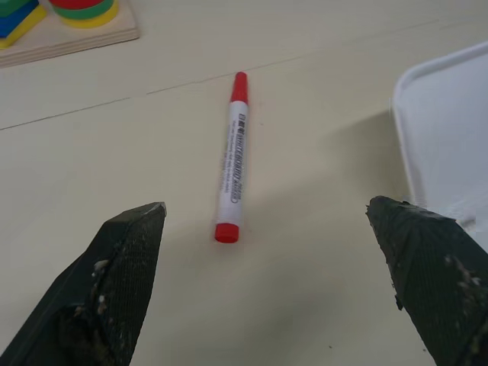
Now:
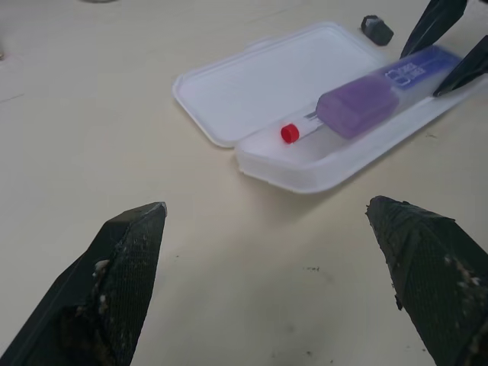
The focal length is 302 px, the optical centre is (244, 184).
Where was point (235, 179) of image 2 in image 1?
hidden
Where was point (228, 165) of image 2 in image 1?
hidden
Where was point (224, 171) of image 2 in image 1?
hidden
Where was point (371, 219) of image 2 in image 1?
on the gripper
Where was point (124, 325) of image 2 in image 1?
on the gripper
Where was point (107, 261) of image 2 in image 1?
on the gripper
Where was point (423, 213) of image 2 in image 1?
on the gripper
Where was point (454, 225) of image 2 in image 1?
on the gripper
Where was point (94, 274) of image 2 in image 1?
on the gripper
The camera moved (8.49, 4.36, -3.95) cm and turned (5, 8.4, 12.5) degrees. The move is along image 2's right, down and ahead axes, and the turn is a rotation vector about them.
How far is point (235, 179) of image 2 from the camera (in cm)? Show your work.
In image 1: hidden, so can't triangulate
Depth ≈ 21.9 cm
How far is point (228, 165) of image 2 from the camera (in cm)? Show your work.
In image 1: hidden, so can't triangulate
Depth ≈ 22.6 cm
